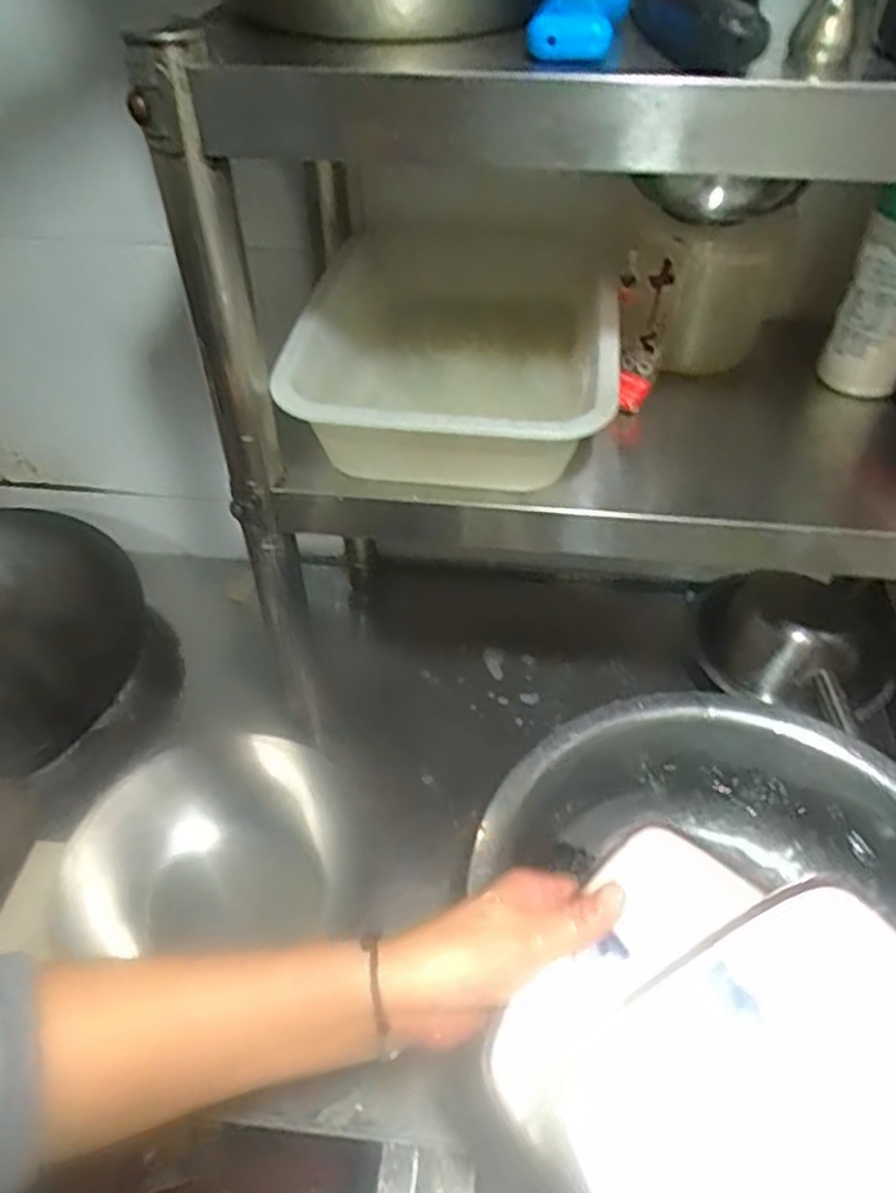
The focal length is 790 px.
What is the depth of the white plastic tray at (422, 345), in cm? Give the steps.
Edges: (269, 379), (619, 377)
Real size ≈ 25.5 cm
Size in pixels = √((619 - 269)² + (379 - 377)²) = 350 px
Distance = focal length · real size / size in pixels = 790 · 25.5 / 350 = 57.6 cm
